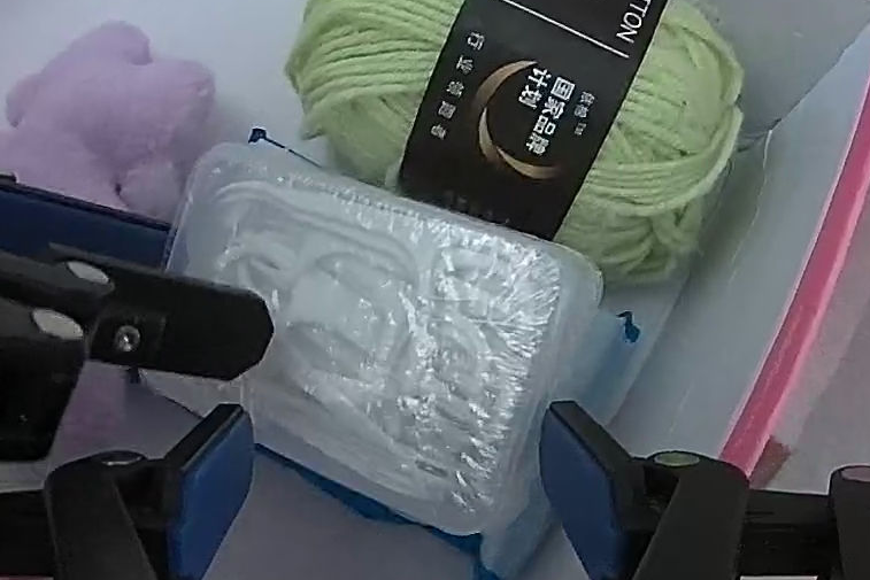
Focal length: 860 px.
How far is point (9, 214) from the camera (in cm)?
16.9
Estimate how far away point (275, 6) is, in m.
0.28
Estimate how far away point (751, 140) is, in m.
0.24
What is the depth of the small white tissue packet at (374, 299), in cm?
15.5
